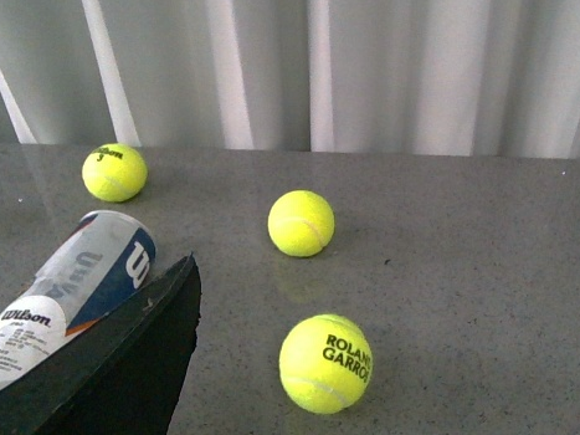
The can at (104, 259) lies, in relation to the ball at (326, 352), on the left side of it in the image.
Considering only the image's vertical axis, the way the can at (104, 259) lies from the ball at (326, 352) is up.
